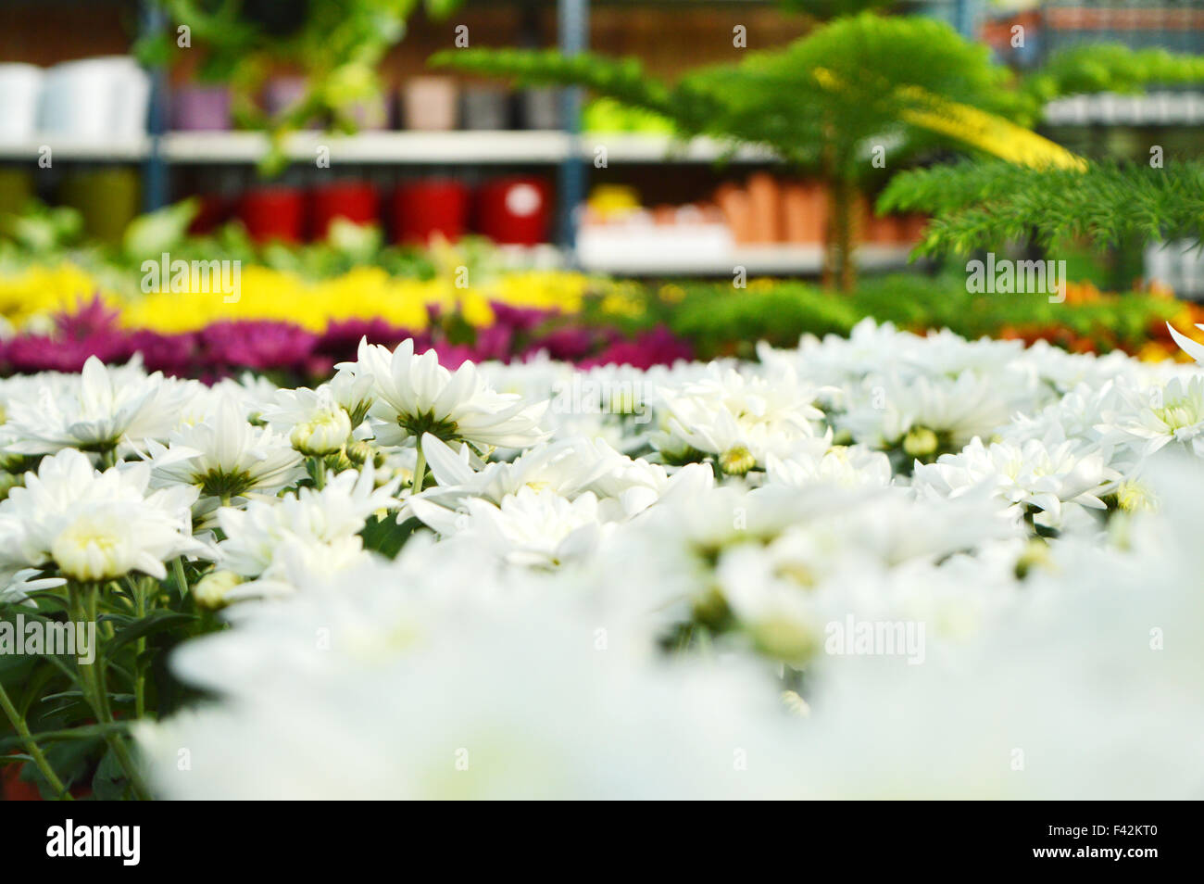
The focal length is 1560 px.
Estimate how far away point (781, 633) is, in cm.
93.6
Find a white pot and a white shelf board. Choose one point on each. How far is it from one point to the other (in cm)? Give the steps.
White pot: pixel (96, 99), depth ≈ 285.4 cm
White shelf board: pixel (376, 145), depth ≈ 290.2 cm
Difference in the image plane ≈ 51.1 cm
Depth difference = 290.2 − 285.4 = 4.8 cm
Distance = √(difference in the image plane² + depth difference²) = √(51.1² + 4.8²) = 51.3 cm
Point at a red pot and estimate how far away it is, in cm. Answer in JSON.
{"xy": [514, 211], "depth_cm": 287.8}
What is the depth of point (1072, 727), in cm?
89.8
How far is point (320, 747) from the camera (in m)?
0.899
